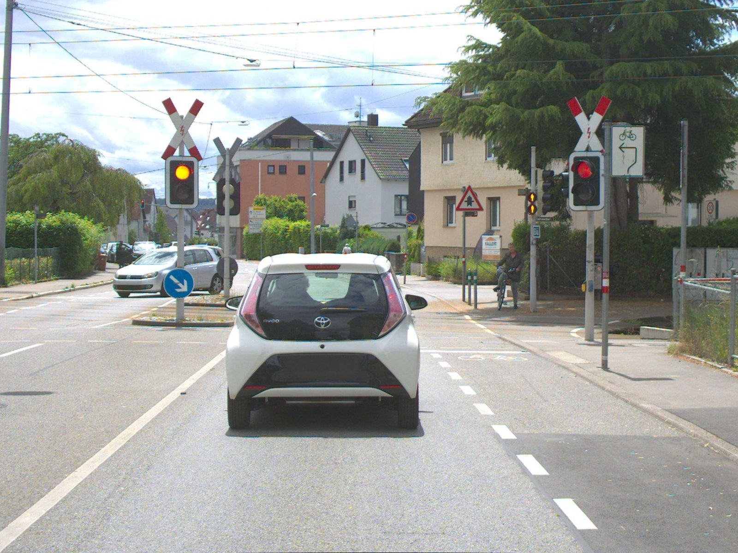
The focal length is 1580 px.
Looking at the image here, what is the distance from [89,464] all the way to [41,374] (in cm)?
796

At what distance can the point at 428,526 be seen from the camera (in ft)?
28.4

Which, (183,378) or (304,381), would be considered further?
(183,378)

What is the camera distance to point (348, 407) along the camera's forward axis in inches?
508

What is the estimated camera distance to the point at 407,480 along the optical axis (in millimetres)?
10460

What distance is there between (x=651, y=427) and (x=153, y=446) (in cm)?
446

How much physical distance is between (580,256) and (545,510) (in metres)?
33.1

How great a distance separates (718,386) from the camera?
696 inches

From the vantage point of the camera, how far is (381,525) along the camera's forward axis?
868 cm

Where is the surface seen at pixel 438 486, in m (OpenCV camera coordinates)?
(0.45, 1.34, 10.13)

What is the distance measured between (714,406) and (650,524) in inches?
267

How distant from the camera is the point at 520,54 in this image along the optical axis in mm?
41276

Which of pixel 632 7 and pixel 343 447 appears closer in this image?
pixel 343 447

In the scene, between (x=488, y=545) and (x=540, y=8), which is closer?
(x=488, y=545)

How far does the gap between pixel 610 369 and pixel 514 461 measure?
346 inches

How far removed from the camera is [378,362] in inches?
498

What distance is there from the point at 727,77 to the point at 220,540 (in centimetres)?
3383

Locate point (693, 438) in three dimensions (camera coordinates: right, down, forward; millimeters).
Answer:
(2676, 1332, 13050)

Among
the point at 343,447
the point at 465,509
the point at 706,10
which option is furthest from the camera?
the point at 706,10

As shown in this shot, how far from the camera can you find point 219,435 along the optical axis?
12844 millimetres

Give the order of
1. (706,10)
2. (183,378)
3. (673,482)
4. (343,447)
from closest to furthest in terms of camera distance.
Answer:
(673,482), (343,447), (183,378), (706,10)

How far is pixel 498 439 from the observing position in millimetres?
12659

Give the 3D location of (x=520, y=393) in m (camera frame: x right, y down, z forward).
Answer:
(1.60, 1.23, 16.78)
